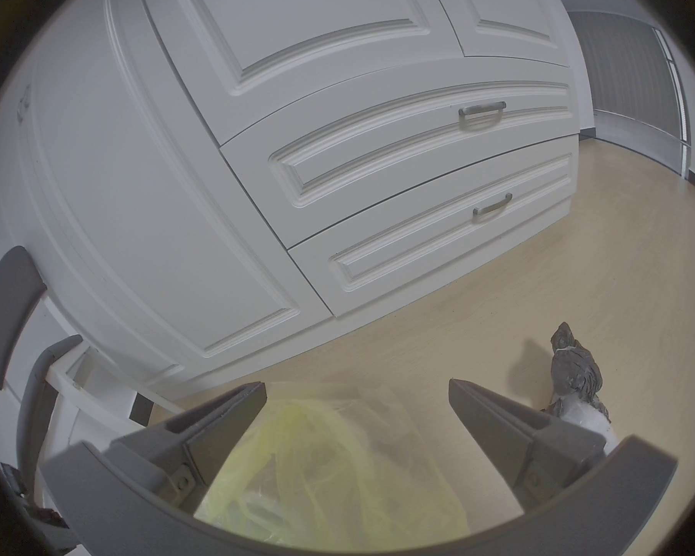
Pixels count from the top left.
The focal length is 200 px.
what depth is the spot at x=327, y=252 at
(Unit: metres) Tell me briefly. The camera sees the spot at x=327, y=252 at a depth of 0.335 metres.
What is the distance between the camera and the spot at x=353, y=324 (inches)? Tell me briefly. The camera sees the spot at x=353, y=324 at a depth of 18.2 inches.
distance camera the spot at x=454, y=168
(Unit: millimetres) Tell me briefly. Relative to the camera, the spot at x=454, y=168 sits at a depth of 286 millimetres.
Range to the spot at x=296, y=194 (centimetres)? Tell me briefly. The spot at x=296, y=194 appears at a camera distance of 27.3 centimetres.
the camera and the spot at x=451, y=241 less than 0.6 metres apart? Yes.
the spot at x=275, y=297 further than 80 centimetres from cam No.
